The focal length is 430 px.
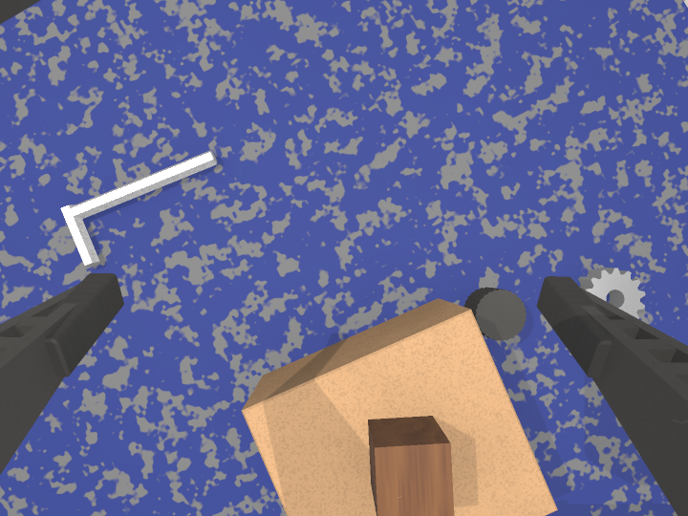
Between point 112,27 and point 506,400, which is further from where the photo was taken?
point 112,27

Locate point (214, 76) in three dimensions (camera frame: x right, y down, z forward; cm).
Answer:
(-6.4, -8.9, 21.0)

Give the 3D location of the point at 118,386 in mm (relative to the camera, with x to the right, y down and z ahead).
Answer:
(-110, 62, 207)

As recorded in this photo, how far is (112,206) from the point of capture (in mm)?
205

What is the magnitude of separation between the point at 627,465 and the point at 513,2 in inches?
9.44

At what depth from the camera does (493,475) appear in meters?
0.160

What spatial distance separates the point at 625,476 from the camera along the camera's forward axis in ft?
0.703

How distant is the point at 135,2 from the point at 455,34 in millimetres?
159

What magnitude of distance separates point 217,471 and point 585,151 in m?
0.242

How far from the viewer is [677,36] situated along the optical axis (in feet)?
0.714

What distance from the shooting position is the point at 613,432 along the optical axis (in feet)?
0.703

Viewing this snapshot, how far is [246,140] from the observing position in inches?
8.28

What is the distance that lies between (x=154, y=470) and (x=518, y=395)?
18.2 cm

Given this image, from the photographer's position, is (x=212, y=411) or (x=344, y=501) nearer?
(x=344, y=501)

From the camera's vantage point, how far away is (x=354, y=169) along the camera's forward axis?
0.212m

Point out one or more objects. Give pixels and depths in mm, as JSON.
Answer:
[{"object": "cap", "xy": [497, 312], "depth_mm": 195}, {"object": "box", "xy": [390, 381], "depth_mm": 160}, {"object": "block", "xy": [410, 467], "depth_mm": 135}, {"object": "hex key", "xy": [124, 195], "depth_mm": 202}, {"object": "gear", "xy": [616, 288], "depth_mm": 204}]

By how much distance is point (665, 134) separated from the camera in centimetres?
21.7
